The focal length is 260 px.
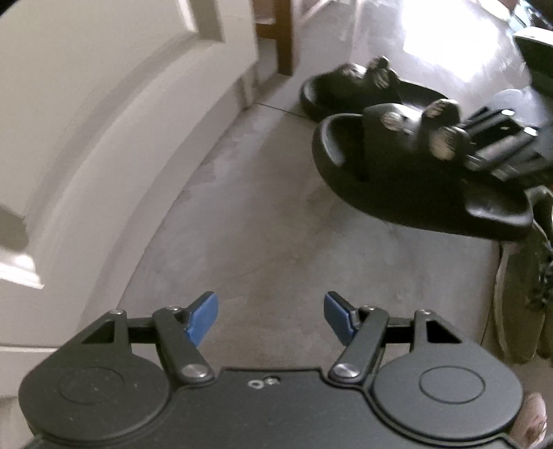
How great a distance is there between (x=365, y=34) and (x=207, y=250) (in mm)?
574

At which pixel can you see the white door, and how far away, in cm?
(104,104), 11.6 cm

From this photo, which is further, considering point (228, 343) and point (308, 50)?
point (308, 50)

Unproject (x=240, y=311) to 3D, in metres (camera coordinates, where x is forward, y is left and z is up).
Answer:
(0.263, 0.035, -0.078)

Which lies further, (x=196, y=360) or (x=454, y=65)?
(x=454, y=65)

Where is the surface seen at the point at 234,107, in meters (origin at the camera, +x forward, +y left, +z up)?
(0.314, 0.053, 0.177)

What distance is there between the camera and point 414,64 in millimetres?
390

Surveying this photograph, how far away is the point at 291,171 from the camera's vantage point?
0.311 metres

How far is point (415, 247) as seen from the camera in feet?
0.906

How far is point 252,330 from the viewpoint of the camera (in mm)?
256

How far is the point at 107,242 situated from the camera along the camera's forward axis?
0.171 m

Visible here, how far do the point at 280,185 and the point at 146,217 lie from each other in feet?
0.524

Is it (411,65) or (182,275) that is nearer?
(182,275)

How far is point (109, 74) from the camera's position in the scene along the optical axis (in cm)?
10.6

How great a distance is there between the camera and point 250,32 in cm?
21.4

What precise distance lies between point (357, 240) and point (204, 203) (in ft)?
0.605

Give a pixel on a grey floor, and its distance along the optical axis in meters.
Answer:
(249, 214), 0.295 meters

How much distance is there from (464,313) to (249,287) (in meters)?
0.270

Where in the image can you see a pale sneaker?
(518, 294)

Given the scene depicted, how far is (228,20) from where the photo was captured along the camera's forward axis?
17.3cm
